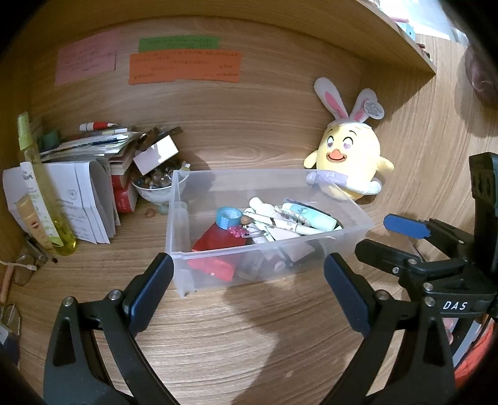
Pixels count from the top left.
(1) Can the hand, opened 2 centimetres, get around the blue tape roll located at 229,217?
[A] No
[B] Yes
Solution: [A]
